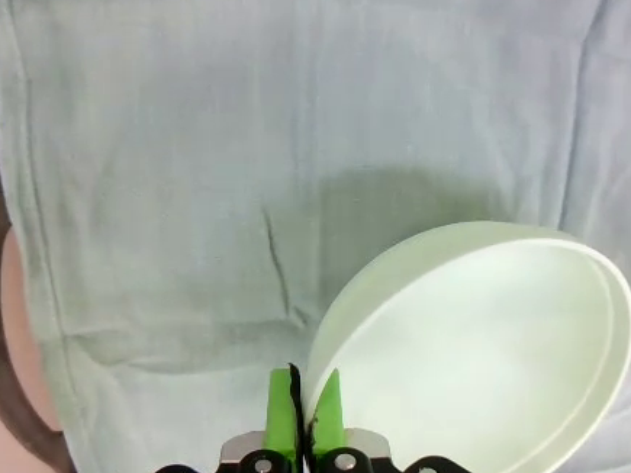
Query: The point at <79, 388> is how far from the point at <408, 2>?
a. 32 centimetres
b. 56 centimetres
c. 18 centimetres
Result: c.
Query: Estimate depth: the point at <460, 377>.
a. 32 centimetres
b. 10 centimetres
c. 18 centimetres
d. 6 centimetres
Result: c.
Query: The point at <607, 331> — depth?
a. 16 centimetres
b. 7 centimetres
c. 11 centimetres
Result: a.
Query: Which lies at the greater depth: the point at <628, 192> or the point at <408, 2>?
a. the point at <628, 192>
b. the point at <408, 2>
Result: a.
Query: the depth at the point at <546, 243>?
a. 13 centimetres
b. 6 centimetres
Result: a.
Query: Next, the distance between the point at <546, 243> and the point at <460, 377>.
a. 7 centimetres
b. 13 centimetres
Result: a.
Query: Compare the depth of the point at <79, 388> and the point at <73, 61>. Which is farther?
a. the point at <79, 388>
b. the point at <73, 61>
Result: a.
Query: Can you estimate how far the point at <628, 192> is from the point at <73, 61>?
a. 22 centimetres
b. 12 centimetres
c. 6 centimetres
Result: a.
